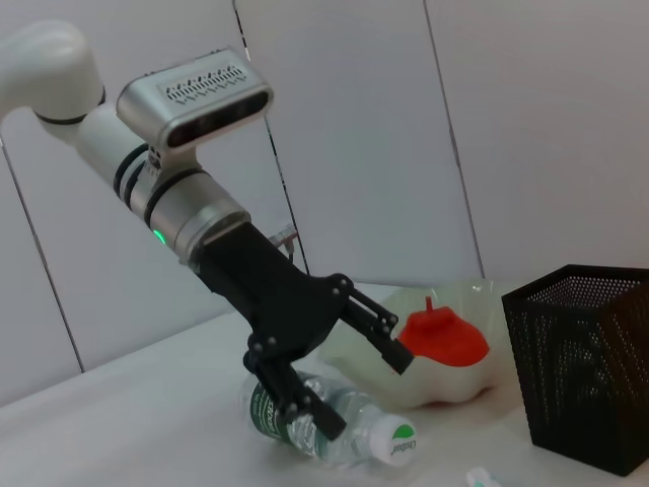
Is the spot at column 204, row 17 nearer than 50 cm to the camera or not? Write 1 for yes and 0 for no. Answer: 0
Checking: how far is the spot at column 143, row 421 from the spot at column 189, row 308? Give it in centimetres. No need to be exact. Use a full sentence. Answer: The estimated distance from the spot at column 189, row 308 to the spot at column 143, row 421 is 35 cm.
Which is further off, the spot at column 143, row 421 or the spot at column 61, row 212? Use a full sentence. Answer: Comparing the spot at column 143, row 421 with the spot at column 61, row 212, the object at greater depth is the spot at column 61, row 212.
Q: distance between the spot at column 204, row 17 and the spot at column 318, row 77? Give it in centimetres. No need to be exact. Use a full sentence. Answer: Measured in 3D, the distance from the spot at column 204, row 17 to the spot at column 318, row 77 is 23 cm.
